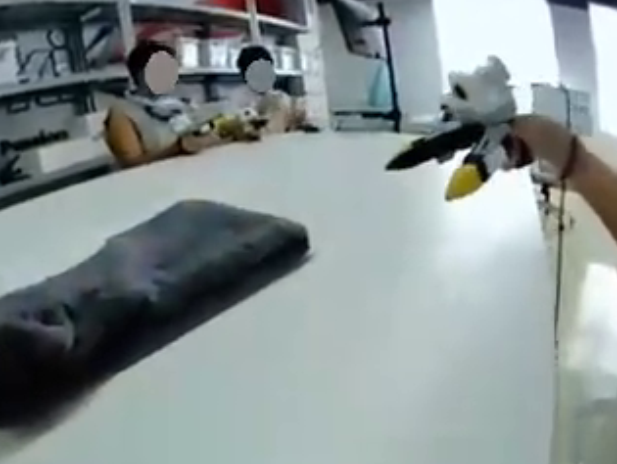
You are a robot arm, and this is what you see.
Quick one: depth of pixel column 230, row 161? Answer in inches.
46.5 inches.
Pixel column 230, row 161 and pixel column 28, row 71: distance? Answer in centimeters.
270.8 centimeters.
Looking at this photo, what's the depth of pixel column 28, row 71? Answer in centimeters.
264.0 centimeters.
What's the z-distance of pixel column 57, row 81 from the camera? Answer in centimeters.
213.5 centimeters.
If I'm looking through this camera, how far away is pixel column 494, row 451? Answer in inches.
7.5 inches.
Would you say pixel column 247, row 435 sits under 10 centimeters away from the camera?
No.
